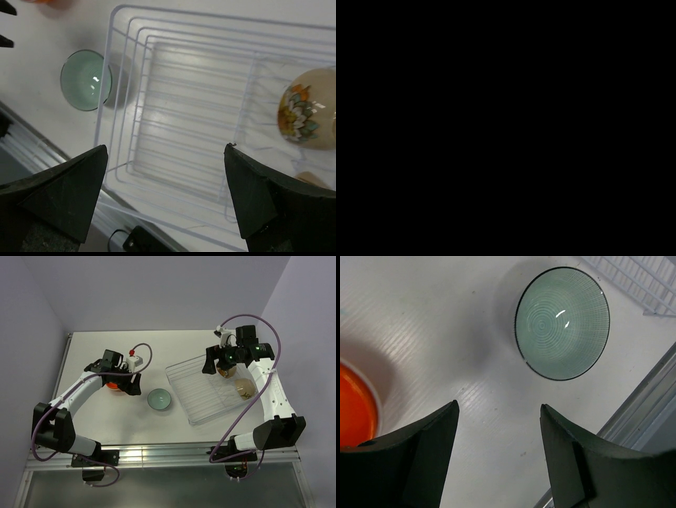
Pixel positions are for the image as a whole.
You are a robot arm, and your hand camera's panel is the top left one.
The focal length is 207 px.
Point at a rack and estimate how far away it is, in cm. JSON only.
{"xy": [173, 110], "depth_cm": 40.3}
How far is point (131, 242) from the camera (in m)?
0.456
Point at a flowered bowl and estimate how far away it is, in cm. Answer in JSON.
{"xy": [309, 117], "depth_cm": 24.7}
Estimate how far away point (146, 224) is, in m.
0.448
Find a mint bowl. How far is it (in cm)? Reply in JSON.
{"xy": [85, 80], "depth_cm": 44.0}
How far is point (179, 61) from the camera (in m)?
0.389
